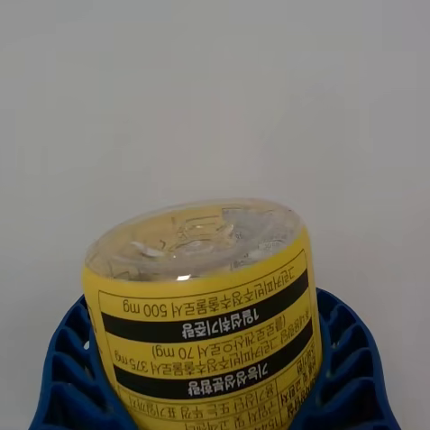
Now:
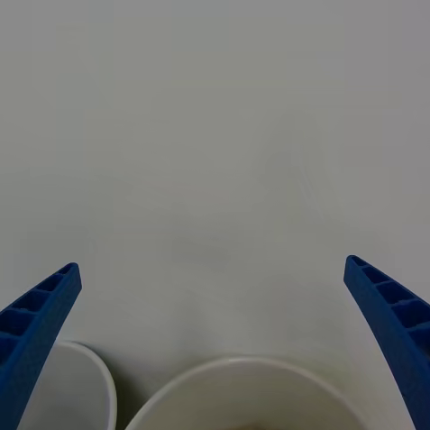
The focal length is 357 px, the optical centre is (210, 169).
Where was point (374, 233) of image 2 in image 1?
[414, 290]
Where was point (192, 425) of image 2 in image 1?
out of view
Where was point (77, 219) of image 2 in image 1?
[55, 301]
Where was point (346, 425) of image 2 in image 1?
out of view
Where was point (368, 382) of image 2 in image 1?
out of view
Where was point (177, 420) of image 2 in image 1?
out of view
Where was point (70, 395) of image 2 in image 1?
out of view
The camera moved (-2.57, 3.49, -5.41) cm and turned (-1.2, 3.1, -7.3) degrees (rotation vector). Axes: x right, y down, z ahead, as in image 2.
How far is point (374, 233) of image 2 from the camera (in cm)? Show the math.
Same point in image 1: (414, 290)
Lens distortion: small
Corrected for the turn = (414, 290) rotated by (1.2, -3.1, 7.3) degrees = (372, 301)
Shift in y = 301 - 233 = 68 px
Pixels from centre = 301 - 169 = 132 px
Depth = (focal length * move down - pixels from centre * move ahead) / shift = (357 * 3.49 - 132 * (-5.41)) / 68 = (1245.93 - (-714.12)) / 68 = 1960.05 / 68 = 28.8 cm
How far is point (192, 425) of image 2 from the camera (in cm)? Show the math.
Same point in image 1: out of view, so can't triangulate
Estimated depth ~ 32.7 cm
